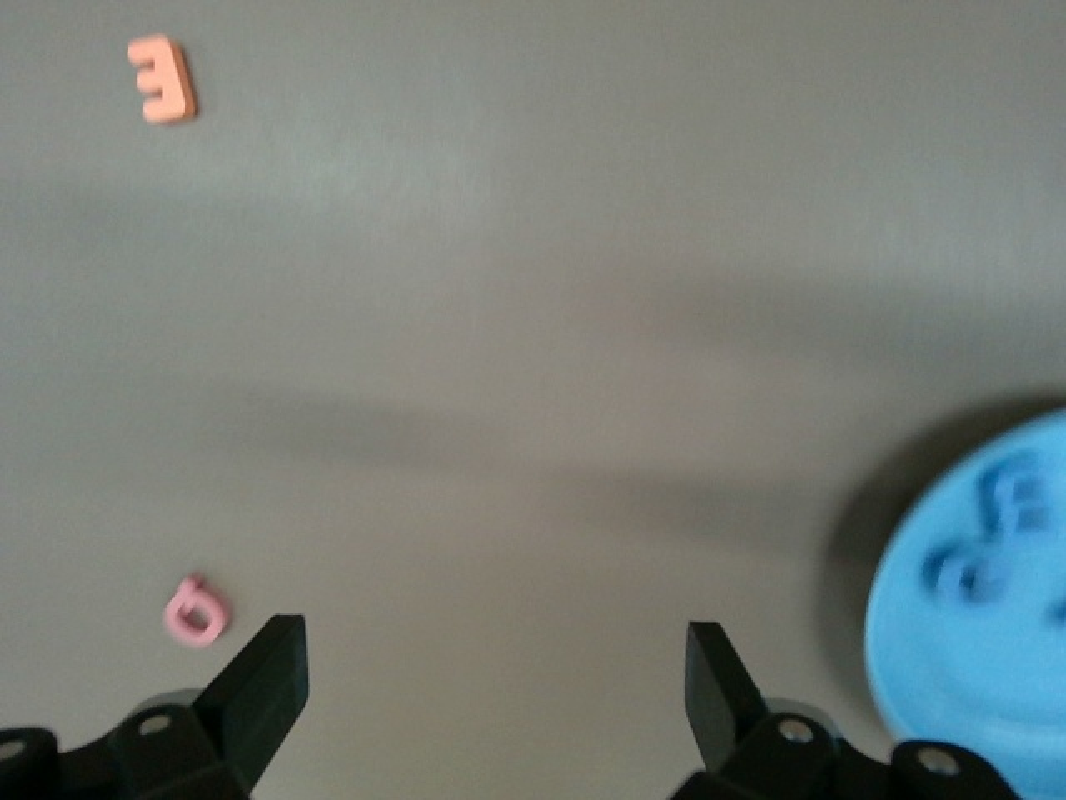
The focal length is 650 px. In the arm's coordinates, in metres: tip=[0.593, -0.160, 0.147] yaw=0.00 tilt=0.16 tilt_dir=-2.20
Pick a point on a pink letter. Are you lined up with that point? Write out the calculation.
Pink letter: pixel (195, 614)
Spot straight below the gripper: (547, 466)
Gap right in the picture: about -0.195 m
Gap up in the picture: about -0.088 m
Picture right, in the arm's axes = (cos(yaw), sin(yaw)) = (cos(0.00), sin(0.00)) = (1.000, 0.000)
Picture up, in the arm's axes = (-sin(yaw), cos(yaw)) = (0.000, 1.000)
Move = gap right * picture right + gap up * picture up = -0.195 * (1.000, 0.000) + (-0.088) * (0.000, 1.000) = (-0.195, -0.088) m
New position = tip + move = (0.593, -0.160) + (-0.195, -0.088) = (0.398, -0.248) m
Length of the move = sqrt((-0.195)^2 + (-0.088)^2) = 0.214 m
Lined up (within 0.02 m)? 0.214 >= 0.02, so no
